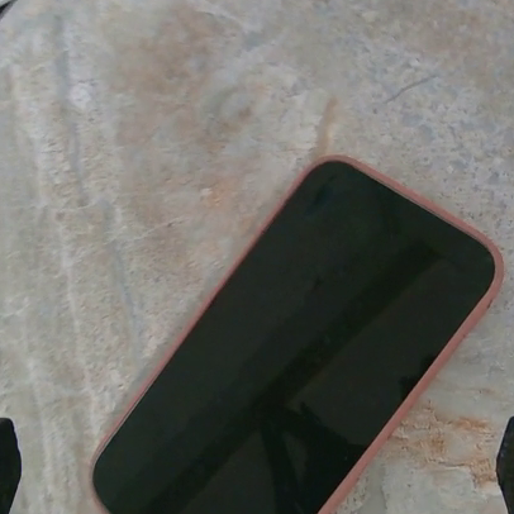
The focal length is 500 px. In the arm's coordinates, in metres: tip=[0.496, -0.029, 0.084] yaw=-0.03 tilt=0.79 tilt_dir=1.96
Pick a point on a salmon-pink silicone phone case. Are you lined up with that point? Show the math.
Salmon-pink silicone phone case: pixel (475, 315)
Where the gripper would land if lowered straight down: (337, 427)
Error right in the picture ≈ 0.041 m
Error up in the picture ≈ 0.031 m
Picture right, in the arm's axes = (cos(yaw), sin(yaw)) = (cos(-0.03), sin(-0.03)) = (1.000, -0.030)
Picture up, in the arm's axes = (-sin(yaw), cos(yaw)) = (0.030, 1.000)
Move = error right × picture right + error up × picture up = 0.041 × (1.000, -0.030) + 0.031 × (0.030, 1.000) = (0.042, 0.030) m
Goal = tip + move = (0.496, -0.029) + (0.042, 0.030) = (0.538, 0.001) m
Distance to move = √(0.042² + 0.030²) = 0.052 m
Lined up (within 0.02 m)? 0.052 ≥ 0.02, so no
